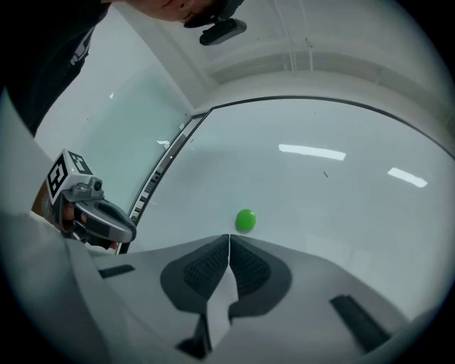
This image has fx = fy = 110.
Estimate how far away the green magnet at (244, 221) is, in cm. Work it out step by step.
Actual span ≈ 3.3 cm
Opposite edges: (235, 221), (257, 221)
Span in pixels = 257 - 235 = 22 px
Depth = focal length × actual span / span in pixels = 110 × 3.3 / 22 = 16.5 cm
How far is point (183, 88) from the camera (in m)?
1.241
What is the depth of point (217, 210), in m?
0.190
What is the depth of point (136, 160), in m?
0.986
